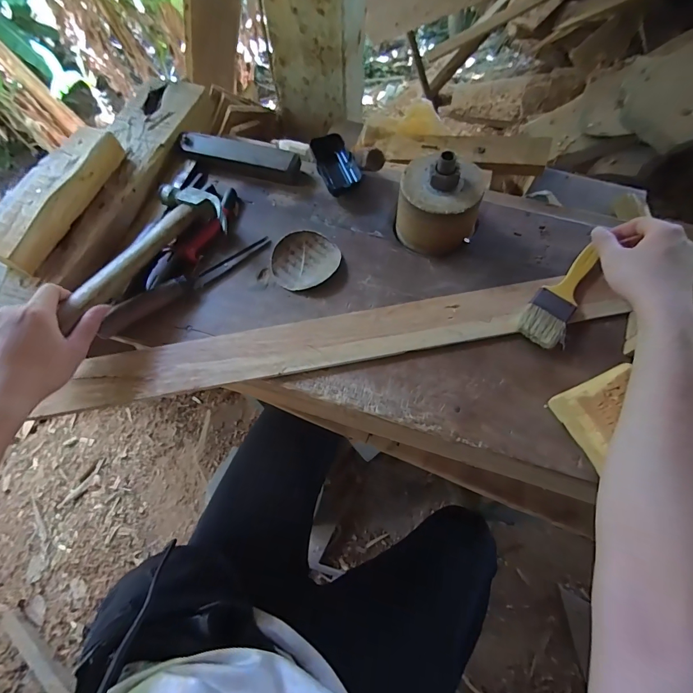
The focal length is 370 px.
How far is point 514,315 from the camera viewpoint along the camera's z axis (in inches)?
17.07

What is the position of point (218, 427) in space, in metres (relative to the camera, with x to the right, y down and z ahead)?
(-0.399, 0.253, 1.160)

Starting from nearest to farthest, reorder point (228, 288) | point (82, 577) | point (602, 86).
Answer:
point (228, 288)
point (82, 577)
point (602, 86)

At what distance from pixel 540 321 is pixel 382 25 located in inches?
76.33

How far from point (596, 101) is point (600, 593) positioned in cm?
164.6

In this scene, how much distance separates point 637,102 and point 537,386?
1.421 meters

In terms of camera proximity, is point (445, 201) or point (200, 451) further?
point (200, 451)

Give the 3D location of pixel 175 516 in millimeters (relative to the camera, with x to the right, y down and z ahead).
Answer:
(-494, 491, 1077)

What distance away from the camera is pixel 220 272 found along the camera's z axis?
1.620 ft

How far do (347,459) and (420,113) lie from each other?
2.859 ft

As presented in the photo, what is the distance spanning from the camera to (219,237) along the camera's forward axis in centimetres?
50.4

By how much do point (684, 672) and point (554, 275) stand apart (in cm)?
37.6

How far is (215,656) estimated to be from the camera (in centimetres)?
39.2

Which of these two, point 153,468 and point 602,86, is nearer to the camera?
point 153,468

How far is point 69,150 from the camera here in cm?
49.0

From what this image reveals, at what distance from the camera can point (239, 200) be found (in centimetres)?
54.1

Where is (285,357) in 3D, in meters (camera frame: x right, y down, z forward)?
(-0.070, 0.013, 0.430)

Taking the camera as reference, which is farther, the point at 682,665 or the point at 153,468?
the point at 153,468

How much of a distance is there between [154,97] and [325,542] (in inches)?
41.14

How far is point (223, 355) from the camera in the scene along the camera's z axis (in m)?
0.435

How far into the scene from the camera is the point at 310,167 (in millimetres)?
567

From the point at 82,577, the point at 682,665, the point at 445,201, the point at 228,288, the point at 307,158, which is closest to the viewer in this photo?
the point at 682,665

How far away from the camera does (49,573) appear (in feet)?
3.448
